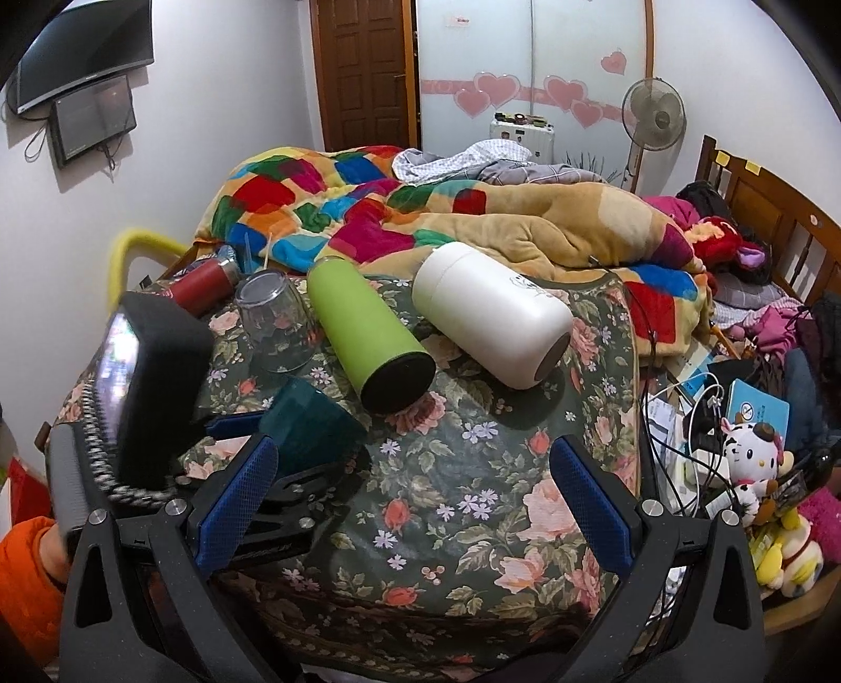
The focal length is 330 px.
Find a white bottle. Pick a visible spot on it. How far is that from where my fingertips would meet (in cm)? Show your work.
Where the fingertips would meet: pixel (412, 437), depth ≈ 12.9 cm
White bottle: pixel (506, 321), depth ≈ 23.0 cm
Ahead = object depth - fingertip depth = 23.0 - 12.9 = 10.1 cm
Right of the fingertips ≈ 6.9 cm
Down from the fingertips ≈ -5.6 cm
Total distance = √(ahead² + right² + down²) = √(10.1² + 6.9² + (-5.6)²) = 13.5 cm
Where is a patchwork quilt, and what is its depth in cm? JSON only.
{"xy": [302, 207], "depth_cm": 75.0}
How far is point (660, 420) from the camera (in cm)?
39.0
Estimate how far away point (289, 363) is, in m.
0.300
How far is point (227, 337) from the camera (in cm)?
34.9
